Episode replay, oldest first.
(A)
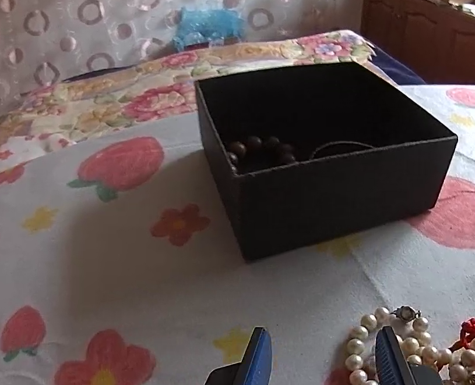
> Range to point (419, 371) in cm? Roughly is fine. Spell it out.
Seven centimetres.
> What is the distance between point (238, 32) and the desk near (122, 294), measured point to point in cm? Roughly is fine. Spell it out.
One hundred ninety-six centimetres.
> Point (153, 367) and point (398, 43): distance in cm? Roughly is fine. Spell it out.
Two hundred eleven centimetres.
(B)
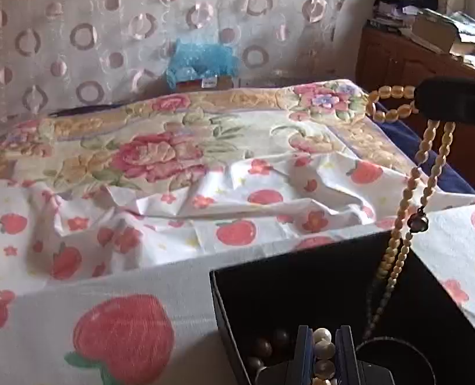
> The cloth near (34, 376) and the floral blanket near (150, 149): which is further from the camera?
The floral blanket.
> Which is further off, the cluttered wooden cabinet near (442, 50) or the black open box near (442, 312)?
The cluttered wooden cabinet.
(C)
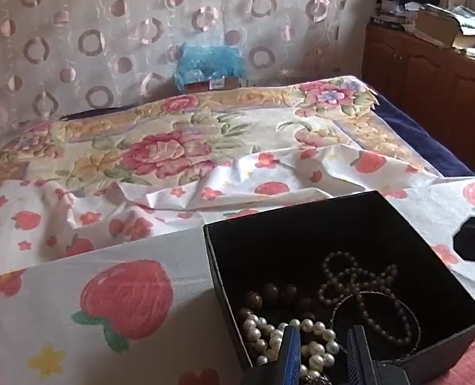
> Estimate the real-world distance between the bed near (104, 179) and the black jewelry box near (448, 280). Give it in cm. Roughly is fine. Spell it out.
Ninety-two centimetres.
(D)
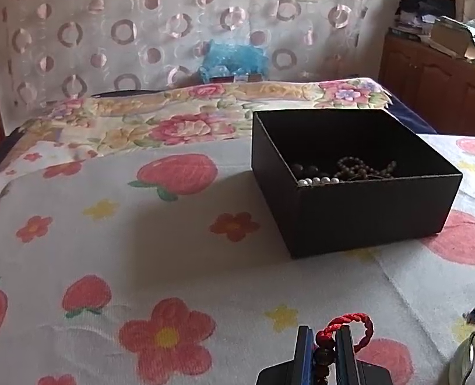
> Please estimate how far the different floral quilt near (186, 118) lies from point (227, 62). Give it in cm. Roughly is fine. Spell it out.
Ninety-five centimetres.
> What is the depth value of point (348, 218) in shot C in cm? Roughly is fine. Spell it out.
Twenty-five centimetres.
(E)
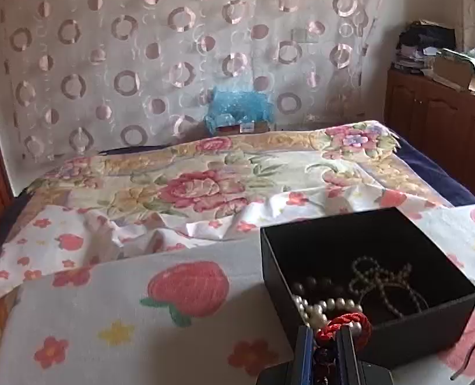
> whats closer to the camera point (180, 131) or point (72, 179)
Point (72, 179).
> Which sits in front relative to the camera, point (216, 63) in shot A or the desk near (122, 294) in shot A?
The desk near (122, 294) in shot A.
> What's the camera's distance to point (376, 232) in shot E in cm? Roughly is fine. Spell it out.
Thirty-one centimetres.
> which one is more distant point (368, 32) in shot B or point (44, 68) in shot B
Point (368, 32) in shot B.
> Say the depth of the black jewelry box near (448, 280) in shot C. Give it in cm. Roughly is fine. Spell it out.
Eighteen centimetres.
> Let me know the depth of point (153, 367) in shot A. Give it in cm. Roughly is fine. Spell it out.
Fifteen centimetres.
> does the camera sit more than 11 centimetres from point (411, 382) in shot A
Nope.
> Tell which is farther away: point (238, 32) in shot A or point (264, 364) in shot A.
Point (238, 32) in shot A.
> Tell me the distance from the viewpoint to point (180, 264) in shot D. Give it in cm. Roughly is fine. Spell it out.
Twenty-three centimetres.
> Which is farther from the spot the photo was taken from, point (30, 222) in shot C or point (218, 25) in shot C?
Point (218, 25) in shot C.
